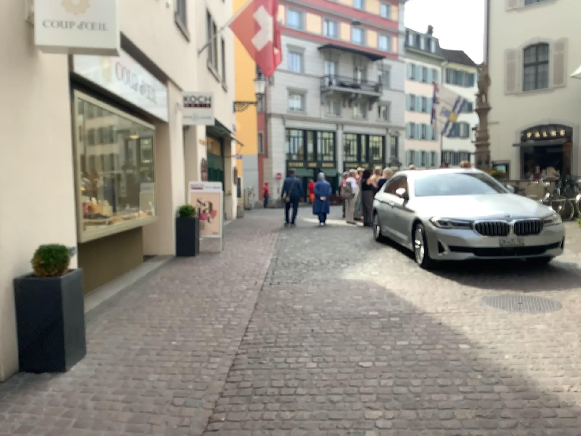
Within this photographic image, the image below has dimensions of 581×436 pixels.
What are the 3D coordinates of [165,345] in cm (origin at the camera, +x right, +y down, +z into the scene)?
(-101, 107, 403)

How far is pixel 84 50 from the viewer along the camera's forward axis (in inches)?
158

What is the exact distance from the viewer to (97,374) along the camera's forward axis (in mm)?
3424

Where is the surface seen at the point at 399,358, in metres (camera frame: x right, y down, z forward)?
(0.83, 1.03, 3.50)

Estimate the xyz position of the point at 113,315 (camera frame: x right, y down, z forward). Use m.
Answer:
(-1.74, 0.99, 4.86)

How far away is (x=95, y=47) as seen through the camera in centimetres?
398

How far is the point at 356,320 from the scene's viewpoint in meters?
4.50

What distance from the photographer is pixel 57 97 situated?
4.13 meters

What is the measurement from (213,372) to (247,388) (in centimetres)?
39

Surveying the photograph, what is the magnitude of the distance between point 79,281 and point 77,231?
1184mm

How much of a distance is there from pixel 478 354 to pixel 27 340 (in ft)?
10.7

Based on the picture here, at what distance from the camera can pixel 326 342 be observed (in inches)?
154

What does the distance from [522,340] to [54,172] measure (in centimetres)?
405

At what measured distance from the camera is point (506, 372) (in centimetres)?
316

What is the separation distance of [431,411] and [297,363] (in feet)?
3.61

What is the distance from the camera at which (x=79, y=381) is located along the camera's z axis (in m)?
3.30

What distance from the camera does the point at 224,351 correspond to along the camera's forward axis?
3850 mm
